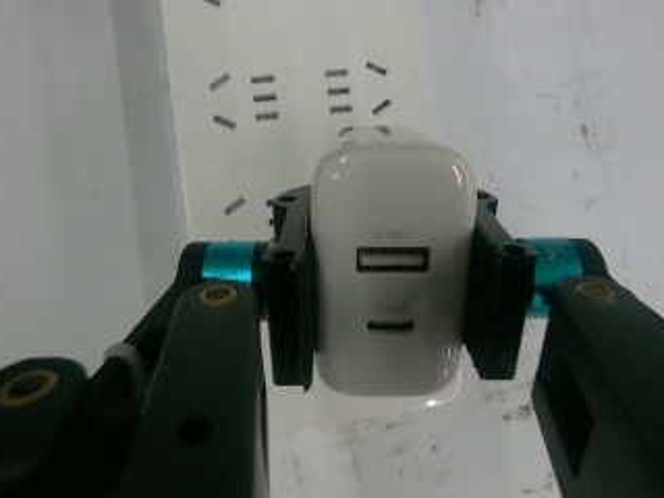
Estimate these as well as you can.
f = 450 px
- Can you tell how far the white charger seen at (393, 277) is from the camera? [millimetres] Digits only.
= 94
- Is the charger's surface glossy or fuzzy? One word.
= Glossy
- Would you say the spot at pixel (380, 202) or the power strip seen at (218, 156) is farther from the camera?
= power strip seen at (218, 156)
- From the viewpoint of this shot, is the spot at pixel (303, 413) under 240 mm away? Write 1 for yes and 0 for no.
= 1
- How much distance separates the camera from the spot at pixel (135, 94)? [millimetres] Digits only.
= 179
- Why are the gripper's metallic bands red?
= They aren't red; they're teal.
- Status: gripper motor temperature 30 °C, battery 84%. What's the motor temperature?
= 30 °C
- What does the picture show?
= A robot gripper holds a white USB charger above a white power strip on a pale, scuffed surface.
